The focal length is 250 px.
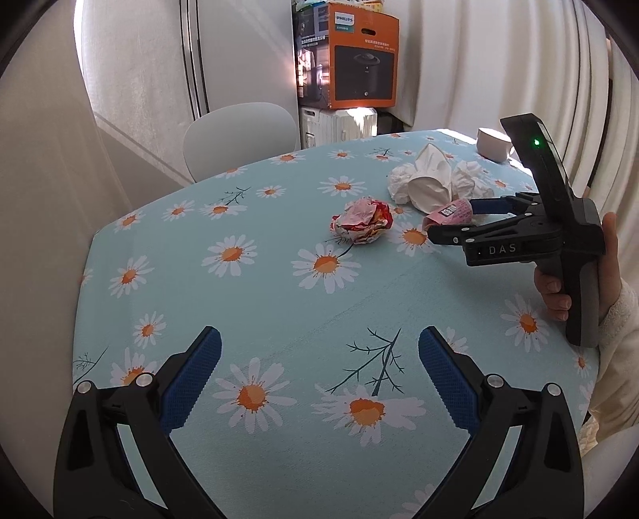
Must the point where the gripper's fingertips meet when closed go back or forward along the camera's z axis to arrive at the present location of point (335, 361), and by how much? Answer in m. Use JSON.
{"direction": "forward", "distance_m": 0.031}

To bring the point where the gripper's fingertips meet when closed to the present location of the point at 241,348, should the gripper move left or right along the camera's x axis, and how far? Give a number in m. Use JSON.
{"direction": "left", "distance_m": 0.058}

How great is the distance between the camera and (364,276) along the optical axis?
217 millimetres

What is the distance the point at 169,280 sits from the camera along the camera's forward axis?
0.718ft

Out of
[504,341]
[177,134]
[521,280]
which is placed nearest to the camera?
[504,341]

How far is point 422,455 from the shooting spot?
0.107m

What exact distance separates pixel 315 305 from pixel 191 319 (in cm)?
10.8

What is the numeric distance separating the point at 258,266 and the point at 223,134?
65.2 centimetres

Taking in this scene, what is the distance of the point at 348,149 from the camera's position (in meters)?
0.453

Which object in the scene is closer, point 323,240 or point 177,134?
point 323,240

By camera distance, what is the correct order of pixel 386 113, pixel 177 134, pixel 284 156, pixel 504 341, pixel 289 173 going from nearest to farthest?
pixel 504 341 < pixel 289 173 < pixel 284 156 < pixel 177 134 < pixel 386 113

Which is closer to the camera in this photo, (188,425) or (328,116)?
(188,425)

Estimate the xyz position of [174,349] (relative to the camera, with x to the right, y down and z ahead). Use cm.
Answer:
(-11.7, 7.3, 16.5)

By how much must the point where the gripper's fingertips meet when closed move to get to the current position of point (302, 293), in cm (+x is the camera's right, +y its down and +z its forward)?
(-1.4, -0.6, 7.5)

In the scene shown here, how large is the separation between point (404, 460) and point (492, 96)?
1175 millimetres

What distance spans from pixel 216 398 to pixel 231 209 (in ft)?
0.776

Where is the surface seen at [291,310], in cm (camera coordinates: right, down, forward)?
(-2.2, 4.1, 19.4)

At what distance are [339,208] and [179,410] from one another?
0.270 meters

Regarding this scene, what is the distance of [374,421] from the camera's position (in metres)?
0.128

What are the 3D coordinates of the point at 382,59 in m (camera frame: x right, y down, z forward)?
(0.298, -0.954, 0.855)

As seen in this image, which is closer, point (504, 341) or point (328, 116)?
point (504, 341)

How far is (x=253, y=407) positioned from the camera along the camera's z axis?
0.137m

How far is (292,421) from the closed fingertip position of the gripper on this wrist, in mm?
69

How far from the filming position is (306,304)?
7.80 inches

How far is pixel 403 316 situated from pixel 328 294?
0.211ft

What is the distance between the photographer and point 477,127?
79.7 cm

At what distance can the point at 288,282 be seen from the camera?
0.215 m
